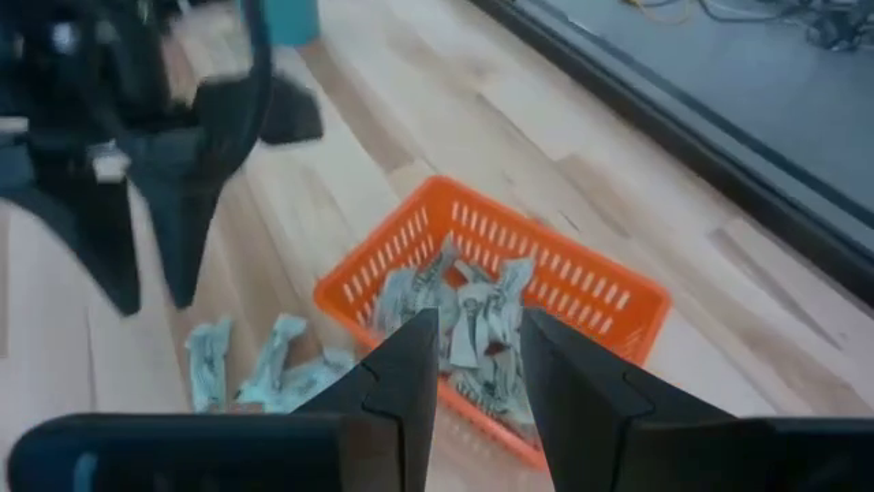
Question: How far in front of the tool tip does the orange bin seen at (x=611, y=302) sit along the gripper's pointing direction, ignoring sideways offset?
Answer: 128 millimeters

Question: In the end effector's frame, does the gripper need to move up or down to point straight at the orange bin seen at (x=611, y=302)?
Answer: down

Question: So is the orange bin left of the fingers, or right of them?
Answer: right

